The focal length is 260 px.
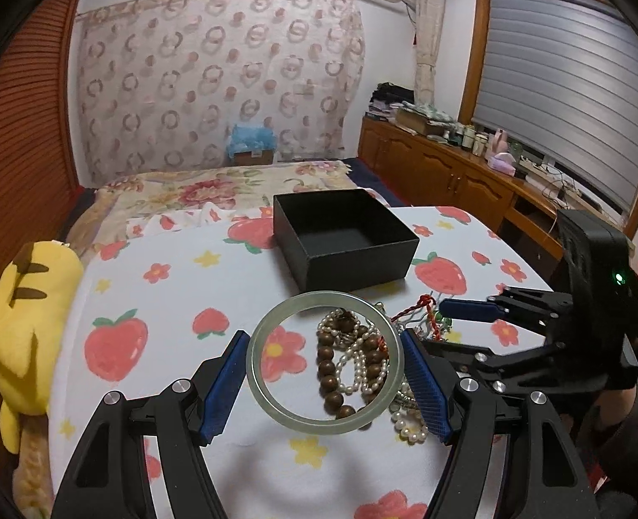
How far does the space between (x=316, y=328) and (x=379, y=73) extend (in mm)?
2426

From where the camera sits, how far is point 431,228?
1.334ft

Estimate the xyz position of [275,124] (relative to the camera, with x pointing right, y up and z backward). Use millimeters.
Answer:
(-357, 1094, -1892)

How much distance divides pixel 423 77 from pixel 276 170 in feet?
5.07

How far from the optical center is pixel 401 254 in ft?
0.87

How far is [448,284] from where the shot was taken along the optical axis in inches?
11.74

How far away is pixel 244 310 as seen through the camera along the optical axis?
24.0cm

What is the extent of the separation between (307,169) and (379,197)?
47.8 cm

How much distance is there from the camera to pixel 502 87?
1.21 m

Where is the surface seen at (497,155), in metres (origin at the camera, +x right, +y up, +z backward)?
(1.017, 0.608, -1.140)

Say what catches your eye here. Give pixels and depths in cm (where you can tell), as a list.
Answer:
- jade bangle (284, 406)
- black box (360, 258): 24.4 cm

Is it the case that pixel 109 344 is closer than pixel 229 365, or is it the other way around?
pixel 229 365

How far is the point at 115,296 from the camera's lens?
0.740 feet

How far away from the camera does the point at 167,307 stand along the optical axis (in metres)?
0.23

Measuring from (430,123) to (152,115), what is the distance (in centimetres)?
199.1

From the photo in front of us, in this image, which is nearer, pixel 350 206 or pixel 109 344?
pixel 109 344

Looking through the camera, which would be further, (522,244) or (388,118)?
(388,118)

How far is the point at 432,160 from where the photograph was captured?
59.71 inches
